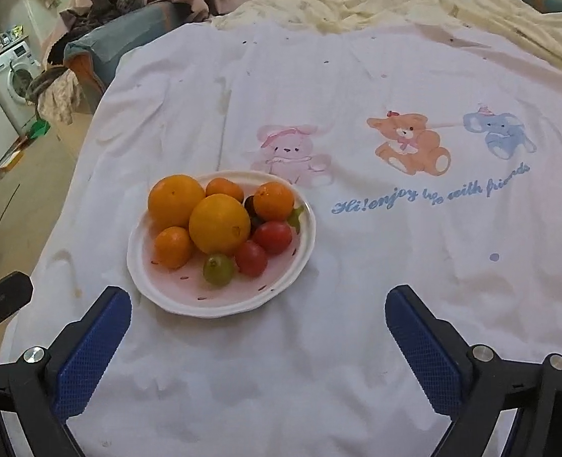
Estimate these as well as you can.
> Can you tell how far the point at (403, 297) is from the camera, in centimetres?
Approximately 10.3 centimetres.
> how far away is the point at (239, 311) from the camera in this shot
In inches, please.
I'd say 9.7 inches.
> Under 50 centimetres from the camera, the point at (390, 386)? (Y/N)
Y
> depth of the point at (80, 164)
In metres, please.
0.438 metres from the camera.
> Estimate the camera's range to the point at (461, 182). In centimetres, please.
Maybe 32.6 centimetres.
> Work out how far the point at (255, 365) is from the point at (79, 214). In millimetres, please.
Straight line: 283 millimetres.
